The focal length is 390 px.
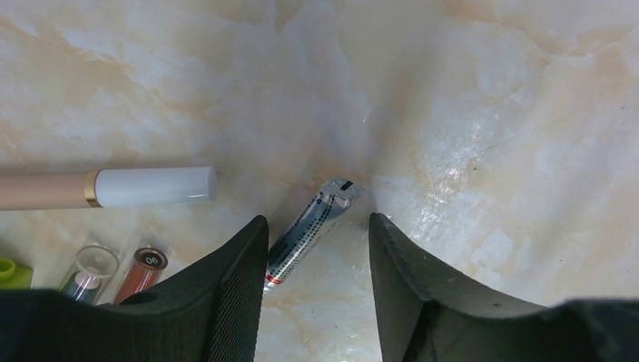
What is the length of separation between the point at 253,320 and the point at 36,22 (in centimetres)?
11.9

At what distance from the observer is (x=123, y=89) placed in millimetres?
134

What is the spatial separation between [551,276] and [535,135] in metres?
0.063

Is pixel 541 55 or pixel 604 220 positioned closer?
pixel 541 55

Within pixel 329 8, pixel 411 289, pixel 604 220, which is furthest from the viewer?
pixel 604 220

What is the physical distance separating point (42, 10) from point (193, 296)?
11.4 centimetres

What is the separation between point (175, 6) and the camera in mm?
125

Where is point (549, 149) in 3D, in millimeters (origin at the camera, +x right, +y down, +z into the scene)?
(84, -12, 142)

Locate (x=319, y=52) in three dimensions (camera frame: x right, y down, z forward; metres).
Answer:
(0.000, -0.043, 0.130)

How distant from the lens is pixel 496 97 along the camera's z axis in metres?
0.135

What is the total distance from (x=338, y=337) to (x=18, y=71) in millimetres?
159

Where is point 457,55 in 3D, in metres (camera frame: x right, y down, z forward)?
(0.046, -0.042, 0.130)

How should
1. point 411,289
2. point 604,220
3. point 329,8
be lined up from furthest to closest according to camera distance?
point 604,220
point 329,8
point 411,289

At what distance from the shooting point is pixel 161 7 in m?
0.125

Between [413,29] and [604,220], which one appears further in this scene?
[604,220]

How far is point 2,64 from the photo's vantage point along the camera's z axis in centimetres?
13.1

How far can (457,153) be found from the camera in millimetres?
143

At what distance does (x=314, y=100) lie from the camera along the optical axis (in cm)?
13.6

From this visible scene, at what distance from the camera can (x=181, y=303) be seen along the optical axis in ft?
0.222

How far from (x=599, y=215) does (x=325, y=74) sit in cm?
12.0

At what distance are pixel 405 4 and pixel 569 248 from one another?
0.380 feet

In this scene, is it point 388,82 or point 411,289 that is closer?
point 411,289

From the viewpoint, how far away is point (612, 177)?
146 mm
